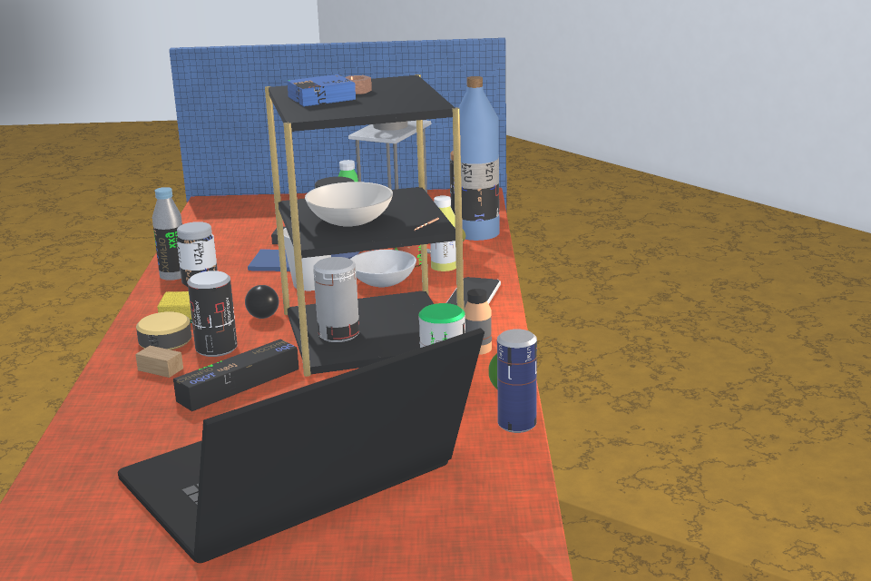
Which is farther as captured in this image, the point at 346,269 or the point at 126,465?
the point at 346,269

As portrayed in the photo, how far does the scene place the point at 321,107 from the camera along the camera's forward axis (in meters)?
1.698

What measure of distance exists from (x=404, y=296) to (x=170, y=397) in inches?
18.49

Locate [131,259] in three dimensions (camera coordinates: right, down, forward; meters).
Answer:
(-1.163, -0.120, 4.470)

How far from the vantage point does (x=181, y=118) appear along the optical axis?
100.11 inches

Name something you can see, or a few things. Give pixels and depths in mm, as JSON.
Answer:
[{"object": "box", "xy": [321, 90], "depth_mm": 1709}, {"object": "bottle", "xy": [479, 317], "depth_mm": 1790}]

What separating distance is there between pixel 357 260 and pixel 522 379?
65.1 cm

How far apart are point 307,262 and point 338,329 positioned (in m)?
0.255

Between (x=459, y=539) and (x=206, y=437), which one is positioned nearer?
(x=206, y=437)

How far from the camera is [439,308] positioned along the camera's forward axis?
5.506 feet

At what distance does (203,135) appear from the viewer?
255.8cm

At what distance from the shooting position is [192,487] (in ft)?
4.773

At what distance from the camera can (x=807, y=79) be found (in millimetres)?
4531

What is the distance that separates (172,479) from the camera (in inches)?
58.11

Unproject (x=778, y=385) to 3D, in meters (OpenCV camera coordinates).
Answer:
(0.985, 0.272, 3.355)

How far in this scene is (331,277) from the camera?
1.795 metres

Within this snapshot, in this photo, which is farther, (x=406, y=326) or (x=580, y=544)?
(x=580, y=544)

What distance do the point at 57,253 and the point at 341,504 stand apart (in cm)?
343.1
